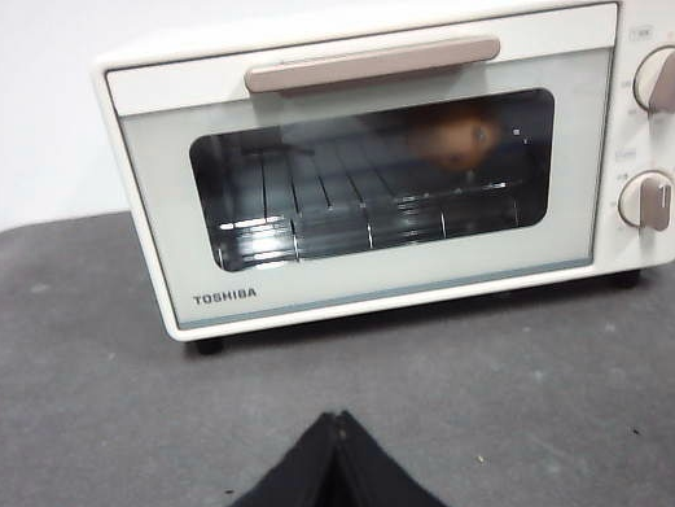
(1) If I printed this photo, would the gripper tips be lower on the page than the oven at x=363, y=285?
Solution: yes
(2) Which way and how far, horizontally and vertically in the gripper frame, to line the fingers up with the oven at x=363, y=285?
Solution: right: 1.9 centimetres / down: 5.3 centimetres
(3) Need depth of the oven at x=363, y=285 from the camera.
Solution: roughly 40.1 centimetres
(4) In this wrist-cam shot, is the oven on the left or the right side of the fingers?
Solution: right
